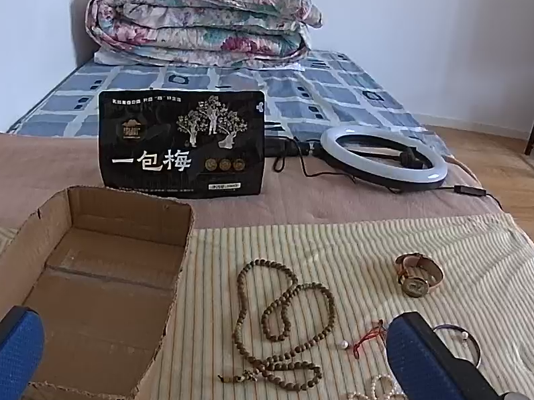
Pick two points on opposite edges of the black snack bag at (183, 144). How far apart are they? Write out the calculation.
Actual size ~ 23.7 cm
Edge pixels: (98, 143), (264, 145)
Apparent size = sqrt((264 - 98)**2 + (145 - 143)**2) = 166 px
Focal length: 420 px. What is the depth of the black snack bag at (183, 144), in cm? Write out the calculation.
Depth = focal length * actual size / apparent size = 420 * 23.7 / 166 = 60.0 cm
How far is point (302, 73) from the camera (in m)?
1.33
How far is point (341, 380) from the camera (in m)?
0.34
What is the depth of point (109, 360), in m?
0.35
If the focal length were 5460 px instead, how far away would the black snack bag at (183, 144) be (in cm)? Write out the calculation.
Depth = focal length * actual size / apparent size = 5460 * 23.7 / 166 = 779.5 cm
